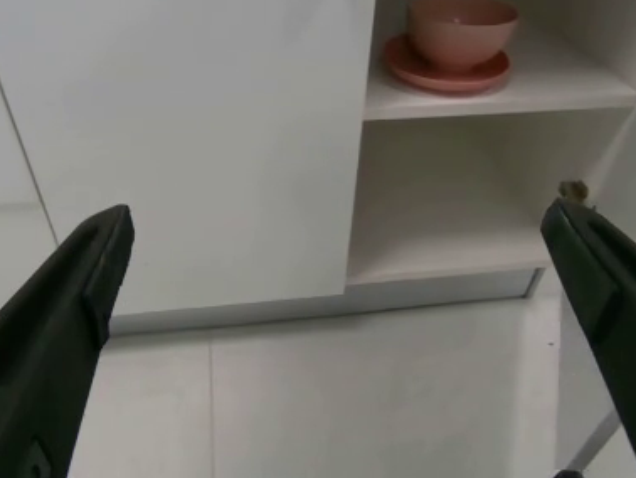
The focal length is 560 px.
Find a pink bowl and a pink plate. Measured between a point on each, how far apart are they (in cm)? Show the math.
Pink bowl: pixel (456, 34), depth ≈ 68.6 cm
Pink plate: pixel (485, 78), depth ≈ 71.0 cm
Offset in the image plane ≈ 6.4 cm
Depth offset = 71.0 - 68.6 = 2.4 cm
Straight-line distance = sqrt(offset in the image plane^2 + depth offset^2) = sqrt(6.4^2 + 2.4^2) = 6.8 cm
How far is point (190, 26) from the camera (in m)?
0.563
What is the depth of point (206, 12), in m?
0.557
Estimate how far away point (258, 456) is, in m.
0.767
